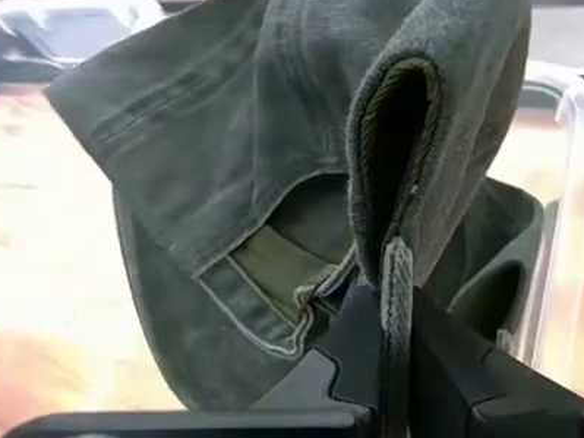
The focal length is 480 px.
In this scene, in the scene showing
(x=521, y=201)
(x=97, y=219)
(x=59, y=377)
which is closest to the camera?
(x=521, y=201)

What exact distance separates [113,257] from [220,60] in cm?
32.8

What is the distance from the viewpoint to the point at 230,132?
0.179 meters

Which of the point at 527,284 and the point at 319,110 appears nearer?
the point at 319,110

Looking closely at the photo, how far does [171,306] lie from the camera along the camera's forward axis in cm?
18.3

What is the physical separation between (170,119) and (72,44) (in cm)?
31.3

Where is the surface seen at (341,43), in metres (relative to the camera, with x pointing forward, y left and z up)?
(0.146, -0.016, 0.054)

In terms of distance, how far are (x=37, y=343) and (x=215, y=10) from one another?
0.382m

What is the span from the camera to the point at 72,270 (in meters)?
0.475

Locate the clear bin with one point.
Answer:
[567, 248]

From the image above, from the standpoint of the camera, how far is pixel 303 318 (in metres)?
0.154

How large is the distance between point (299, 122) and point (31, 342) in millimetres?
397

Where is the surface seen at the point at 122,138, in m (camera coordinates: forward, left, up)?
(0.183, 0.061, 0.029)

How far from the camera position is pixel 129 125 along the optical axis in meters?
0.183

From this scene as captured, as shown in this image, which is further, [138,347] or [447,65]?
[138,347]

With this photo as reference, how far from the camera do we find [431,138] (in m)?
0.091

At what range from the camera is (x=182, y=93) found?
0.183 m

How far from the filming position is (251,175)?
0.574 ft
